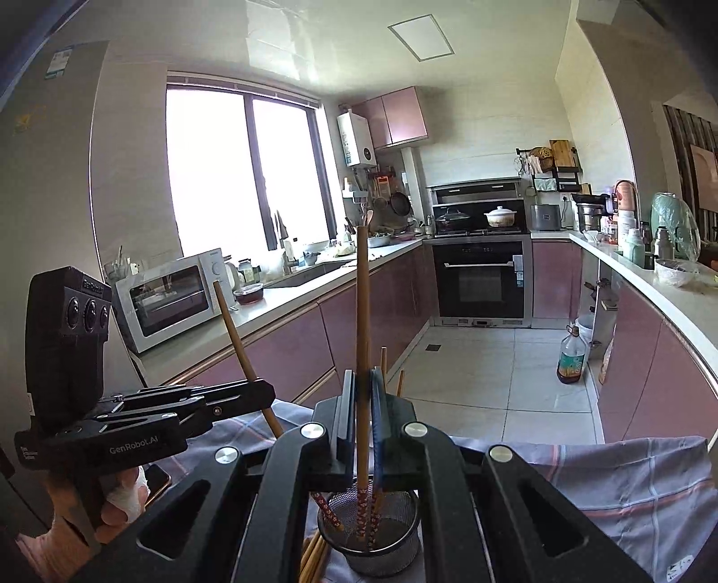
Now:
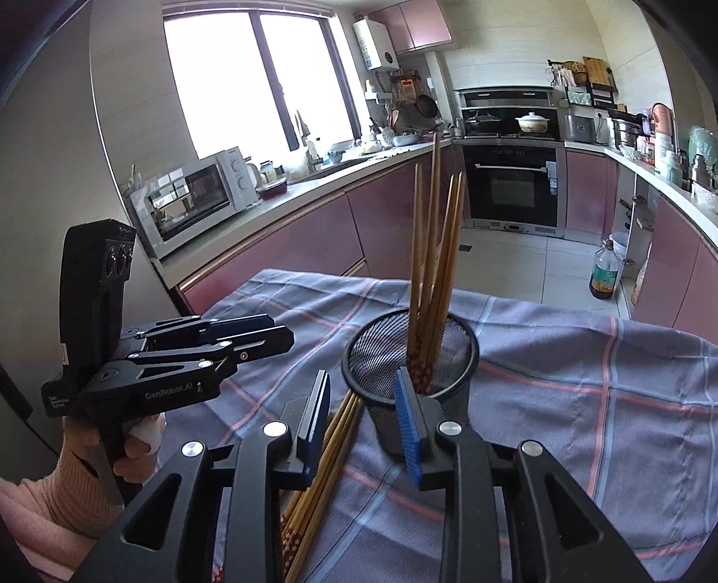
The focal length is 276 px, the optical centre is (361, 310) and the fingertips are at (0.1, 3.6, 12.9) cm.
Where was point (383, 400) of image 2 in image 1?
[346, 549]
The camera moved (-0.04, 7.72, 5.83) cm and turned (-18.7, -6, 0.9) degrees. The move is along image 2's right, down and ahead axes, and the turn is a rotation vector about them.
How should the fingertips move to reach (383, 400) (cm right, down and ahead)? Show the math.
Same point in image 1: (346, 549)
Lens distortion: too large to triangulate
Depth: about 14.6 cm
Right of the camera = (x - centre x) * depth / focal length = (383 - 361) * 14.6 / 276 = 1.2 cm
Down from the camera = (y - centre y) * depth / focal length = (400 - 310) * 14.6 / 276 = 4.8 cm
From the fingertips = (right, down, depth) - fingertips = (1.2, 4.8, 14.6) - (0.1, 3.6, 12.9) = (1.1, 1.2, 1.7) cm
Between the fingers? maybe
